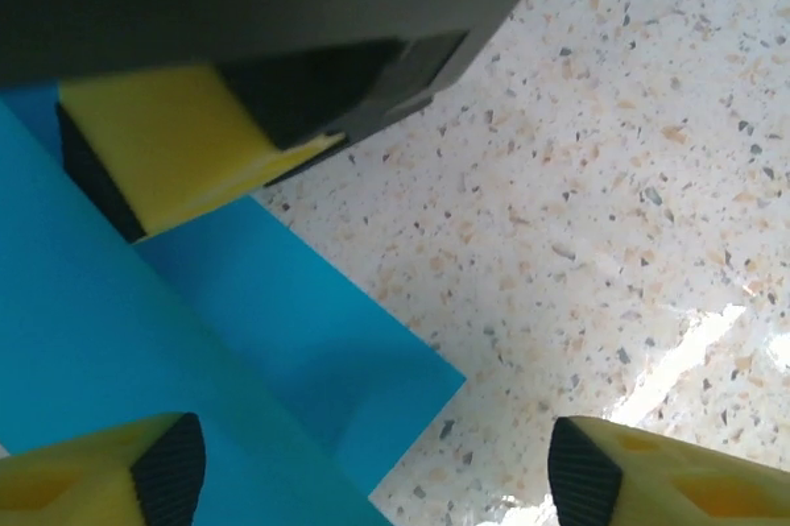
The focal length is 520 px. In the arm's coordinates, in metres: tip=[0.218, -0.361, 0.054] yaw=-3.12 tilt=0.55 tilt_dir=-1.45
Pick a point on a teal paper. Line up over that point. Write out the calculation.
Teal paper: at (70, 342)
Where the gripper would land: (385, 394)
Gap right in the picture ≈ -0.089 m
Gap up in the picture ≈ 0.013 m
Picture right, in the arm's axes = (cos(yaw), sin(yaw)) = (cos(-3.12), sin(-3.12)) = (-1.000, -0.022)
Picture up, in the arm's axes = (-sin(yaw), cos(yaw)) = (0.022, -1.000)
Move = gap right * picture right + gap up * picture up = -0.089 * (-1.000, -0.022) + 0.013 * (0.022, -1.000) = (0.089, -0.011) m
Target = tip + move = (0.218, -0.361) + (0.089, -0.011) = (0.307, -0.372) m
Length of the move = sqrt(0.089^2 + (-0.011)^2) = 0.090 m
Already lined up (within 0.02 m)? 0.090 >= 0.02, so no
